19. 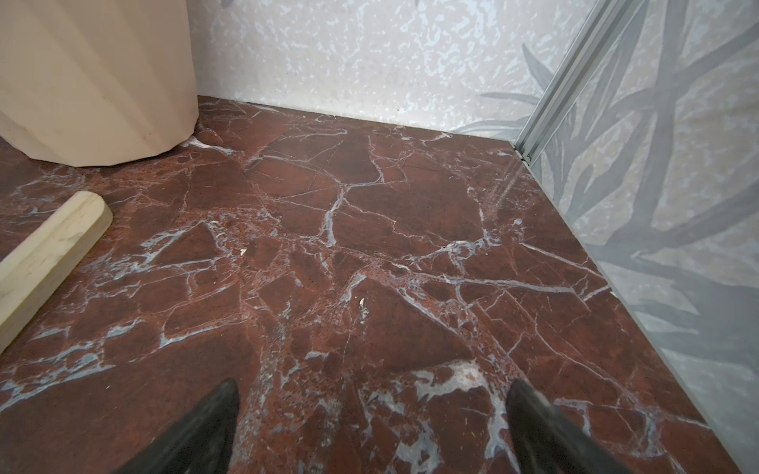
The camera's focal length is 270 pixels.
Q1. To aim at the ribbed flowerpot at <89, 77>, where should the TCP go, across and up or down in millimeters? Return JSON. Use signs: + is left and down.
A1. {"left_mm": 204, "down_mm": -99}

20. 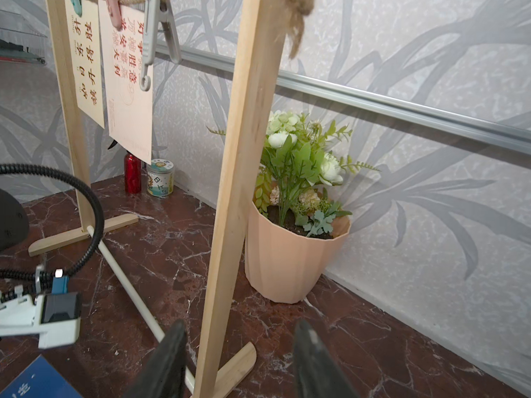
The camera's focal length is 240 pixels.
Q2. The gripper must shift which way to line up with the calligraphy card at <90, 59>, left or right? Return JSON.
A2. {"value": "left"}

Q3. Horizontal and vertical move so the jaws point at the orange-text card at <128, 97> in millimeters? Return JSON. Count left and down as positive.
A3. {"left_mm": 123, "down_mm": -55}

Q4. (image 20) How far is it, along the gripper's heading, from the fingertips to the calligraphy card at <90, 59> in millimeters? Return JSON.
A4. {"value_mm": 290}

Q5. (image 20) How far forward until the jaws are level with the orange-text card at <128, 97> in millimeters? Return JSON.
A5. {"value_mm": 219}

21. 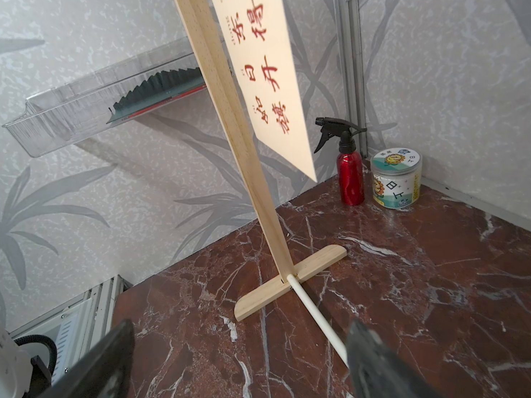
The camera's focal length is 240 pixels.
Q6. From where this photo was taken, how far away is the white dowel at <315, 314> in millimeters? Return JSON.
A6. {"value_mm": 358}

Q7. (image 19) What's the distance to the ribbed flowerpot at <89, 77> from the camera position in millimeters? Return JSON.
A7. {"value_mm": 191}

